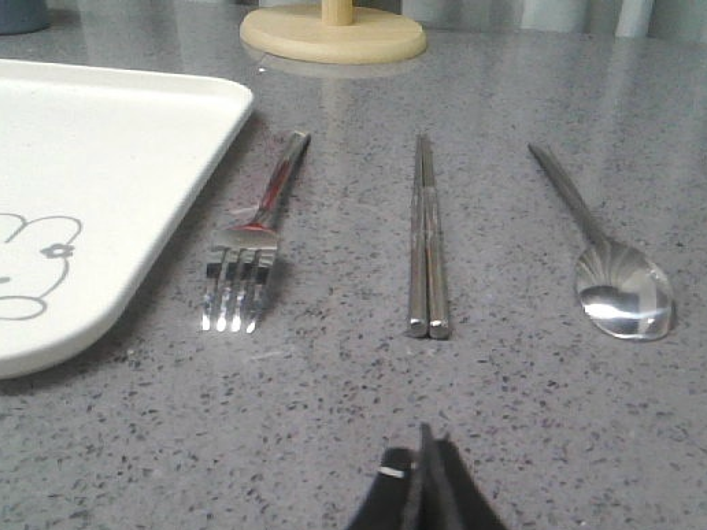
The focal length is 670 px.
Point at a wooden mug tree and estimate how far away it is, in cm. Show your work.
Position in the image: (335, 30)
Opposite edges: (240, 32), (422, 32)
Size in pixels = 422 - 240 = 182 px
Physical size ≈ 14.1 cm
Distance = focal length × physical size / size in pixels = 670 × 14.1 / 182 = 51.9 cm
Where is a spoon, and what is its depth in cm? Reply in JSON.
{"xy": [624, 293], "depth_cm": 26.2}
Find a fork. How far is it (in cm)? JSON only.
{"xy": [243, 249], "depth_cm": 24.5}
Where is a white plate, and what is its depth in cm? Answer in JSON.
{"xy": [96, 158], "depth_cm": 32.6}
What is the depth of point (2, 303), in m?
0.23
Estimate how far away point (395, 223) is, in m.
0.30
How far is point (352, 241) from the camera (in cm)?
28.3
